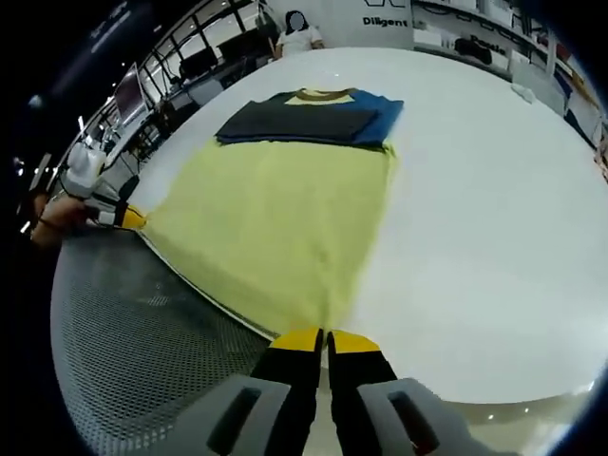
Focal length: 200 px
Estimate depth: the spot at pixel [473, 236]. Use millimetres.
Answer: About 147 mm.
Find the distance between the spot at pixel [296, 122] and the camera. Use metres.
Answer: Depth: 0.279 m.
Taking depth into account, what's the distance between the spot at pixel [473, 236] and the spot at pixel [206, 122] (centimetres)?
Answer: Around 62.8 cm, point to point.
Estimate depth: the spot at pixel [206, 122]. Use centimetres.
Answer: Close to 43.3 cm.
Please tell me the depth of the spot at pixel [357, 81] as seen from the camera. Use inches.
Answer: 13.9 in from the camera.
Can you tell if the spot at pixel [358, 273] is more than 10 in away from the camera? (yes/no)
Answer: no
